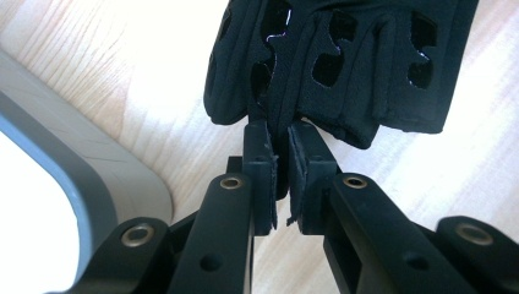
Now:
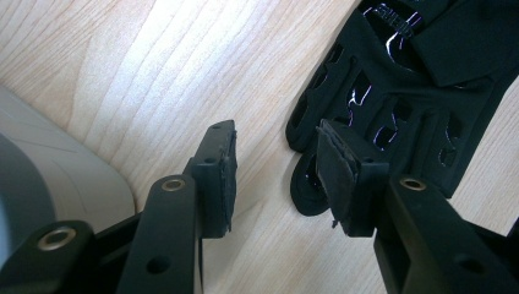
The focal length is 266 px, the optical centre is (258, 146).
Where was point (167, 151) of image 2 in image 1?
[197, 159]
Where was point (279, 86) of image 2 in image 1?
hidden
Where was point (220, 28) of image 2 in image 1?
hidden
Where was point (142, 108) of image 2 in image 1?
[177, 122]
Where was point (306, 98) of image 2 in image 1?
moved
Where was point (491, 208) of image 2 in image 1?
[503, 218]
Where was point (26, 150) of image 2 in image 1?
[94, 165]
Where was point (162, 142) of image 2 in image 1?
[193, 151]
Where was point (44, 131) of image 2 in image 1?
[103, 145]
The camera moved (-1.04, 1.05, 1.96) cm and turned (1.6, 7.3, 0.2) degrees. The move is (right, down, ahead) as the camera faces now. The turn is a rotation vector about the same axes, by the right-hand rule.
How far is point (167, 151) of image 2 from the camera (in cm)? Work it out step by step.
In image 1: (197, 159)
Lens distortion: small
With the camera's turn undone = (197, 159) rotated by (-1.6, -7.3, -0.2) degrees = (160, 167)
Shift in y = 167 - 151 = 16 px
Pixels from centre = 167 - 146 = 21 px
Depth = (focal length * move down - pixels from centre * move ahead) / shift = (266 * 1.05 - 21 * 1.96) / 16 = (279.3 - 41.16) / 16 = 238.14 / 16 = 14.9 cm
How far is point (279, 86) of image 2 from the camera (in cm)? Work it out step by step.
In image 1: hidden, so can't triangulate
Depth ≈ 15.2 cm
